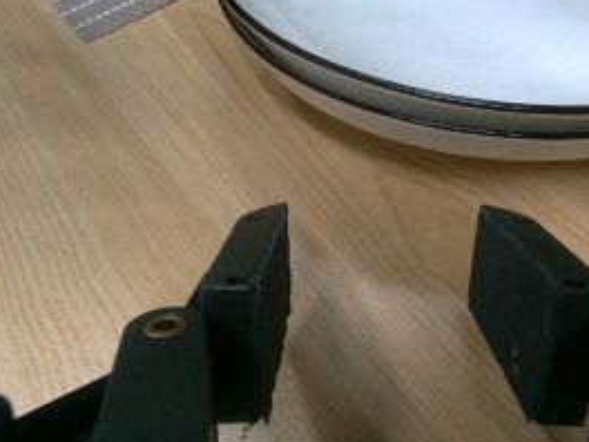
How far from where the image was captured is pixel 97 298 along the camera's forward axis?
0.128 meters

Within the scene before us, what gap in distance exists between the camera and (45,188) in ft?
0.500

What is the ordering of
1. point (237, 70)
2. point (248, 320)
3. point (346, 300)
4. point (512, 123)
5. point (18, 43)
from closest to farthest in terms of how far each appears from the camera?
1. point (248, 320)
2. point (512, 123)
3. point (346, 300)
4. point (237, 70)
5. point (18, 43)

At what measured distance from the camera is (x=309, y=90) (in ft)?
0.387

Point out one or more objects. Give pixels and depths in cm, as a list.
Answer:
- wide white plate (532,32): 14.9 cm

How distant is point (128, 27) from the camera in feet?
0.642

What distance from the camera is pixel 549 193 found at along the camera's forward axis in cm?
12.6

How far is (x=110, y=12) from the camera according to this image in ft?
0.666

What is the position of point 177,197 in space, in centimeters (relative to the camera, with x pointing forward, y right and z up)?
(14.3, -3.3, 0.7)

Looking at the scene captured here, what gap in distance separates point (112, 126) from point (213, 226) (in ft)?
0.187

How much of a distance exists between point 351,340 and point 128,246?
0.217ft

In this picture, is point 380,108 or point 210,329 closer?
point 210,329

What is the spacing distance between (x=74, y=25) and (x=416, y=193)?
0.156 m

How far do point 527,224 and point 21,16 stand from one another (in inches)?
8.56

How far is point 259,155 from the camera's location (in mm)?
148

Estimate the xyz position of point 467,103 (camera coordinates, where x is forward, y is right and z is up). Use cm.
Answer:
(9.4, 3.4, 2.3)

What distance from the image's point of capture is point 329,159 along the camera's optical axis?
0.143m

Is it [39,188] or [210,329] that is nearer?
[210,329]
